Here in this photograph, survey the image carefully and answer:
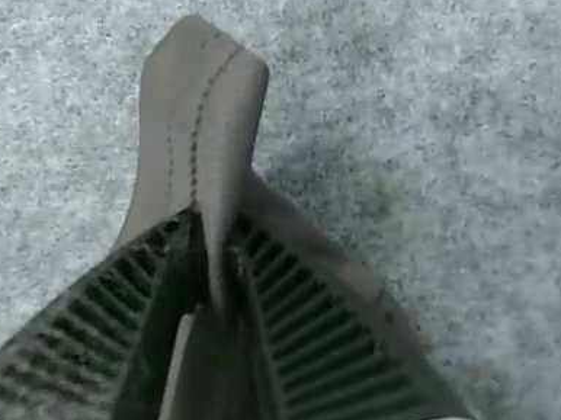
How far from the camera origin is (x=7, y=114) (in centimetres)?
16.1

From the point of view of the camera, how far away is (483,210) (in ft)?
0.488

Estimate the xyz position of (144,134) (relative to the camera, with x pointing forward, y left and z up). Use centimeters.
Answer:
(14.9, 3.1, 1.7)

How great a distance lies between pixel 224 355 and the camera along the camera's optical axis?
133 mm

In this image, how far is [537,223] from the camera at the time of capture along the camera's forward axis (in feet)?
0.484

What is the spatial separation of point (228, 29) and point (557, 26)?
2.93 inches

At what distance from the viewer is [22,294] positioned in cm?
15.6

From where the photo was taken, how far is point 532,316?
146mm

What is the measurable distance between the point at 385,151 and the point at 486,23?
37 millimetres

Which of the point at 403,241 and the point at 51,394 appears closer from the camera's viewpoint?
the point at 51,394

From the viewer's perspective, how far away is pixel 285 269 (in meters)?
0.117

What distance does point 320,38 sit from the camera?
0.156 metres

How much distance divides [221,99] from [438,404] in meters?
0.066

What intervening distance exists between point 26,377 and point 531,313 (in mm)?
103

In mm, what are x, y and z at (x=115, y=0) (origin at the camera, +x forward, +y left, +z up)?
(162, 42, 53)

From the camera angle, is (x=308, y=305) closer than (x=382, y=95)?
Yes

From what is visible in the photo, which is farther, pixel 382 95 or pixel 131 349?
pixel 382 95
